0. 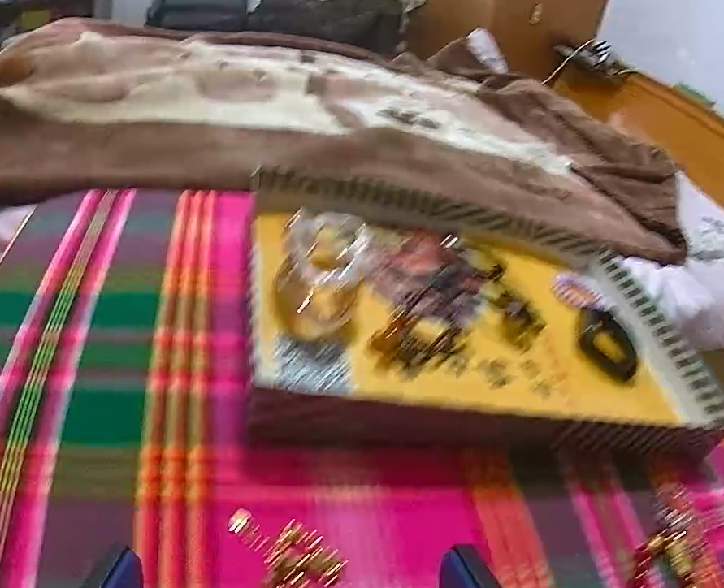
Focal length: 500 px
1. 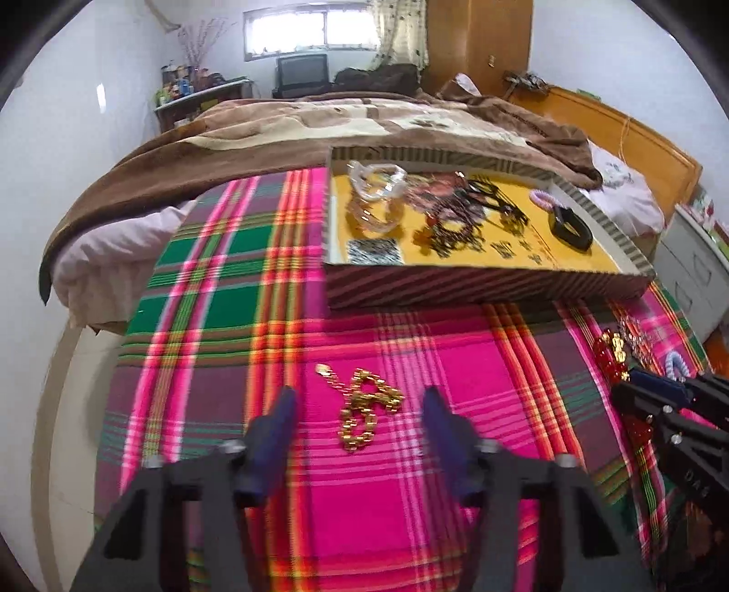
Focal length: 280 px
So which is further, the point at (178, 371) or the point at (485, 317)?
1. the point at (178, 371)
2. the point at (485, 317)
2.
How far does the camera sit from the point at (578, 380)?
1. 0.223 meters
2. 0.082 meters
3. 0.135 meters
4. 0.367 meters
3.
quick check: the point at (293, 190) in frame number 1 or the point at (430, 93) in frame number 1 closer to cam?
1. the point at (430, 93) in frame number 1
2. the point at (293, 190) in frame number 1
2.
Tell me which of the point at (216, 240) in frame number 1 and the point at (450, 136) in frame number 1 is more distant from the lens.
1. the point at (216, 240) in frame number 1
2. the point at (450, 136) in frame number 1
2.
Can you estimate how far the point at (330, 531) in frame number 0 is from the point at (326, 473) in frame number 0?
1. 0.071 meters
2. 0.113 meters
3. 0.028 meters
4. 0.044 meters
3.
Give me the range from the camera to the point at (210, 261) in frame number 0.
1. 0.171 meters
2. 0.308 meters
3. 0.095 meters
2.
